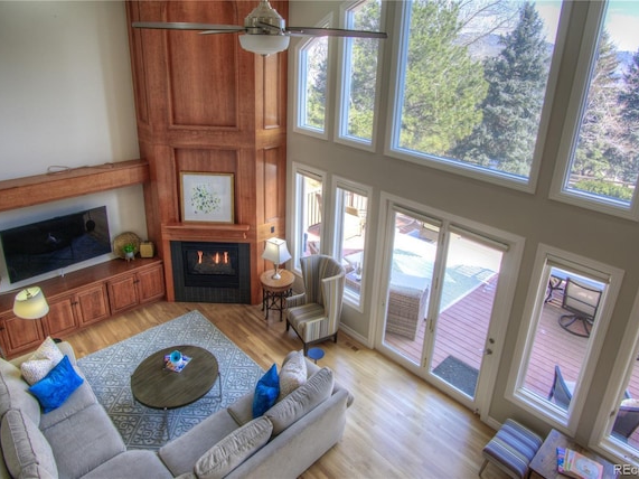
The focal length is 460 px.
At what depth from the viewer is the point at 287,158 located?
7.06 m

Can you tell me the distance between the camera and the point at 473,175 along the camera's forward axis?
4.74m

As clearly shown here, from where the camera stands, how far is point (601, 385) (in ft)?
14.0

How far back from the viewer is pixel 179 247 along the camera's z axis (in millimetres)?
7123

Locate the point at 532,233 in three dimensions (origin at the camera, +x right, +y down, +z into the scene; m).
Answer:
(2.06, -0.06, 4.44)

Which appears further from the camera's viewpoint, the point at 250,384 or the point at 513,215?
the point at 250,384

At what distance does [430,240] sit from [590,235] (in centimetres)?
178

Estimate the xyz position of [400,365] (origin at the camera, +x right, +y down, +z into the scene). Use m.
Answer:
(1.09, 1.70, 6.19)

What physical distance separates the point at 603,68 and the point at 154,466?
5.16 m

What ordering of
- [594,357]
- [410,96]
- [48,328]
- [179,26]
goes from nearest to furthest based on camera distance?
[179,26] → [594,357] → [410,96] → [48,328]

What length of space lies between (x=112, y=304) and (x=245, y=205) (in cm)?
246

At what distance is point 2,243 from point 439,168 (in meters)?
5.39

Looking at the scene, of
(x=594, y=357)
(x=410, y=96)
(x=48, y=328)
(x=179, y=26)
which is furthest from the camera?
(x=48, y=328)

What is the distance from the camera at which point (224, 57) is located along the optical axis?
6243mm

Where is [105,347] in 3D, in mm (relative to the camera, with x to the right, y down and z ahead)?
(-2920, 1476, 6360)

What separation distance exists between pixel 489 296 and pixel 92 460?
4.27 metres

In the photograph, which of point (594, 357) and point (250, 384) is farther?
point (250, 384)

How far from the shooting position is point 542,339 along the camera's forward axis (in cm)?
471

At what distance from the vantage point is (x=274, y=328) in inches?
271

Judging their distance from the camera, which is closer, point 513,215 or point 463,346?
point 513,215

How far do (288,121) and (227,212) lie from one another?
1631mm

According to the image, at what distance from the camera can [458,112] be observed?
498 centimetres

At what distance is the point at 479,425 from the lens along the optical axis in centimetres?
526
